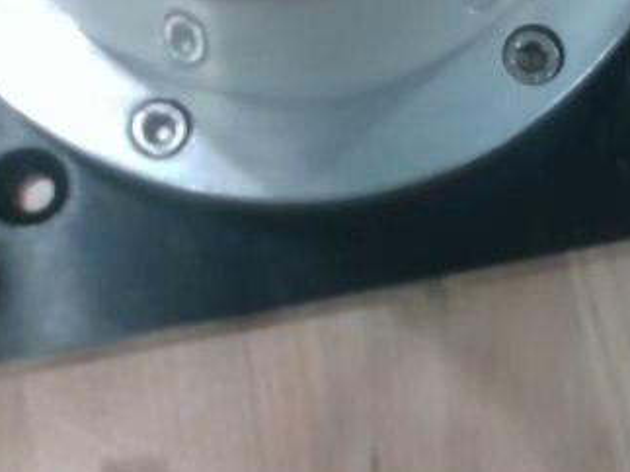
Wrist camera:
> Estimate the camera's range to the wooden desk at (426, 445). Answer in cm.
17.4 cm
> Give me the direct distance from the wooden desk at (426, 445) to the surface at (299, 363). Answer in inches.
0.9 in
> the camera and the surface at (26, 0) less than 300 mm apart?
yes
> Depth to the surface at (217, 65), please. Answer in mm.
158 mm
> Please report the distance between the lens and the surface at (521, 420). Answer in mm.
174 mm
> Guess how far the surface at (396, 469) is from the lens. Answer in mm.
174 mm
